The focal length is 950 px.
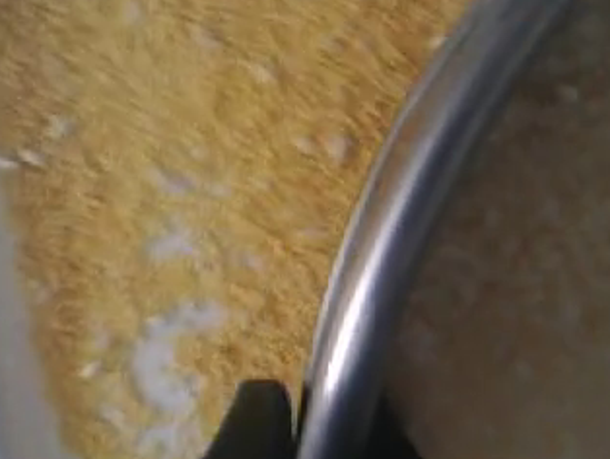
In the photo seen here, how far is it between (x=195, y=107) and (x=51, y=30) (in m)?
0.029

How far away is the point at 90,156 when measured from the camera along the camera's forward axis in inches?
6.91

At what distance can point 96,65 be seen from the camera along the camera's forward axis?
173 millimetres

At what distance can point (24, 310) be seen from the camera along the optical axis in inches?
6.99

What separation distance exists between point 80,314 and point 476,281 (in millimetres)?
87

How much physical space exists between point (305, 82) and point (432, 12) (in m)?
0.027

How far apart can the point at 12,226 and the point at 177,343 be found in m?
0.038

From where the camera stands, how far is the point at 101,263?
0.587 feet

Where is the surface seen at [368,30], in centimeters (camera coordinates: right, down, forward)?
(1.2, -3.7, 17.7)

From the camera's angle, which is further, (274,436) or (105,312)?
(105,312)

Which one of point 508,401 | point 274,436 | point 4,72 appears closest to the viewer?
point 274,436

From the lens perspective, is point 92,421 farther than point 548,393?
Yes

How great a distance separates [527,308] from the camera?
126mm

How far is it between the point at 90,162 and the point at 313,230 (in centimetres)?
4.4

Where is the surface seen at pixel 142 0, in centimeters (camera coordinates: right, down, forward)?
(-2.9, -4.2, 17.2)

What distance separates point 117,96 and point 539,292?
8.7 centimetres

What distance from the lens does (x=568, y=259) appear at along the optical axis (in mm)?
126

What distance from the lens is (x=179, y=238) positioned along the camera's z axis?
0.589 feet

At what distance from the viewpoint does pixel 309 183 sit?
18.0cm

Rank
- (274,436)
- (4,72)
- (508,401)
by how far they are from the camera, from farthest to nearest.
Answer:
(4,72)
(508,401)
(274,436)

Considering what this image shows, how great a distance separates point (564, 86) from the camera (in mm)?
119

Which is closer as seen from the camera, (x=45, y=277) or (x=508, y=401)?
(x=508, y=401)

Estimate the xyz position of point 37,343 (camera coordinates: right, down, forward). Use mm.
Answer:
(-50, 21, 179)
